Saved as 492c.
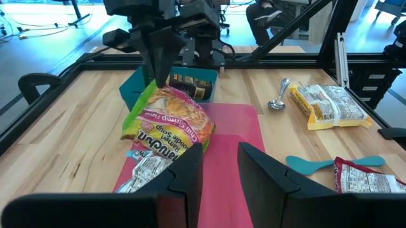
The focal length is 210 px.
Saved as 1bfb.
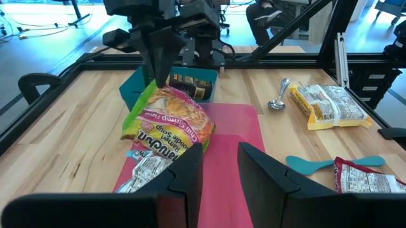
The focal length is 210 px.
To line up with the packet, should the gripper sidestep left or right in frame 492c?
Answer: Right.
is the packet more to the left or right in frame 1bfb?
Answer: Right.
